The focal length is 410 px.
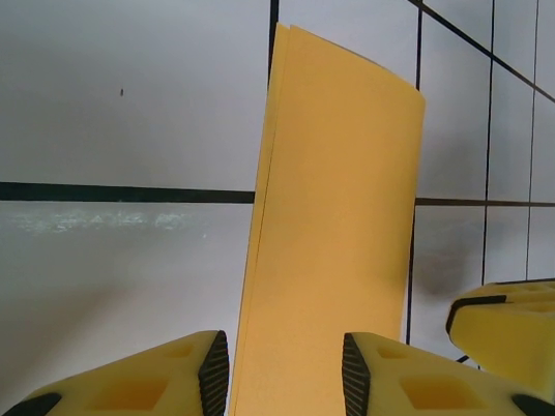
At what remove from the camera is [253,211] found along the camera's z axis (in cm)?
13.6

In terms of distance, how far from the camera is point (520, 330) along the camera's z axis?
142 millimetres

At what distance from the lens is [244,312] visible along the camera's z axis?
0.443 ft

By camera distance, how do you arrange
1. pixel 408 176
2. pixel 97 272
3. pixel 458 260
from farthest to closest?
pixel 458 260
pixel 408 176
pixel 97 272

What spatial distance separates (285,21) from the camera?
0.465ft

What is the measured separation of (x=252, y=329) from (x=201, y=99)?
7.6cm

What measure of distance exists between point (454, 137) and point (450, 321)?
117 mm

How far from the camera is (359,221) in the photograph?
17.7 cm

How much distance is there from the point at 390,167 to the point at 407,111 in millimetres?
31

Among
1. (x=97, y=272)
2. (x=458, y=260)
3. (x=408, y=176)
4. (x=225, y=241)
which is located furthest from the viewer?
(x=458, y=260)

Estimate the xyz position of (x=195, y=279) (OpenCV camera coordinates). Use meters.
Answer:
(-0.024, 0.021, 0.122)

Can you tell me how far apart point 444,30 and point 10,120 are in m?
0.220

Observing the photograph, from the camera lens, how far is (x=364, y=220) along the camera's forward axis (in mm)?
179

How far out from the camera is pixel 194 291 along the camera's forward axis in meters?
0.122

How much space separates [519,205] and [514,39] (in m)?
0.128

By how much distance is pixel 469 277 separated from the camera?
0.262 metres

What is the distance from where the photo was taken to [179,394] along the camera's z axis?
0.065 meters

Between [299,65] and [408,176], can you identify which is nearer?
[299,65]

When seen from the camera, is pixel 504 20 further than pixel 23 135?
Yes

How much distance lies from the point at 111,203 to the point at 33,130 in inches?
0.95

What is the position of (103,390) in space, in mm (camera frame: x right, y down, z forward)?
(-29, 30, 68)

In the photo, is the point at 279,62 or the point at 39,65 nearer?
the point at 39,65

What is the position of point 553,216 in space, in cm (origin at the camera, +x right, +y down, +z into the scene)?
(27.6, 0.9, 40.4)
